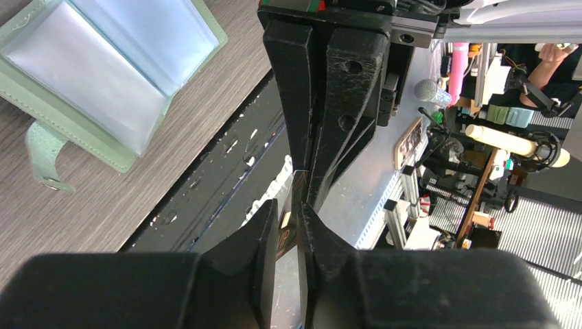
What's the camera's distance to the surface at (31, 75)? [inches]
It's about 6.3 inches away.
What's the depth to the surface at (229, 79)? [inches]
I'd say 12.0 inches.
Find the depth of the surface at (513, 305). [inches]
1.2 inches from the camera.
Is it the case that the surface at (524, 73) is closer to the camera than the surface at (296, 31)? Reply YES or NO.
NO
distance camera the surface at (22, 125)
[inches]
Around 7.5 inches.
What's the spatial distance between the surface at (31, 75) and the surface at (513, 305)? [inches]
I'd say 8.6 inches.
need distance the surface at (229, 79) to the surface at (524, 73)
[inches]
I'd say 55.8 inches.
